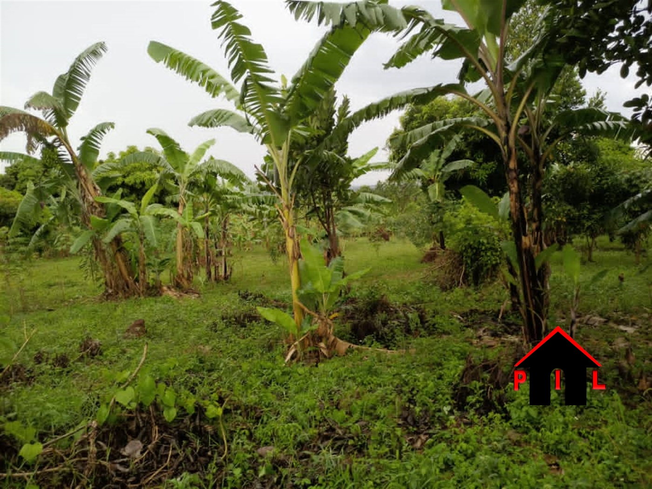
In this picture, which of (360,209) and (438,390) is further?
(360,209)

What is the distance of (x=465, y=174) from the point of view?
36.4 feet

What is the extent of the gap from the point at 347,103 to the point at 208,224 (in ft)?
16.0

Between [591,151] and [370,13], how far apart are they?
747cm

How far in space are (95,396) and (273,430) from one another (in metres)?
1.79

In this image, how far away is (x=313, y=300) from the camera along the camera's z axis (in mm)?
4684

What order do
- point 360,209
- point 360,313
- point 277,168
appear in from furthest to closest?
point 360,209 > point 360,313 > point 277,168

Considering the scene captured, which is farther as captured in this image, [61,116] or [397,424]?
[61,116]

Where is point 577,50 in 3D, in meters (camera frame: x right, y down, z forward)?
(1.79, -1.38, 2.74)

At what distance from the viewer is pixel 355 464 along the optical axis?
255cm

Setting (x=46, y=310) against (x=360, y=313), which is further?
(x=46, y=310)

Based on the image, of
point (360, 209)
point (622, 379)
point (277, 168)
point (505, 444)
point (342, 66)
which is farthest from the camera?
point (360, 209)

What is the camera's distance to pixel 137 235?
8.77m

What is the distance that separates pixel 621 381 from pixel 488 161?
844 centimetres

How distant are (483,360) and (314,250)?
84.9 inches

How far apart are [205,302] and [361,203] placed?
426 centimetres

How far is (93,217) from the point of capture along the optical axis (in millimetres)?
7977

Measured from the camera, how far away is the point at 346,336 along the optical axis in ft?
17.3

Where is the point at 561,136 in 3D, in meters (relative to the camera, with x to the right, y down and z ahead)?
(2.55, -1.17, 4.18)

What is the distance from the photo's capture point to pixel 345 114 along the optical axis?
8.27 meters

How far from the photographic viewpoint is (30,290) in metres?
10.2

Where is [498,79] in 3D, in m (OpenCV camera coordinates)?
(1.62, -1.55, 3.62)

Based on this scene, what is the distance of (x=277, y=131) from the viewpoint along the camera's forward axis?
14.7 ft
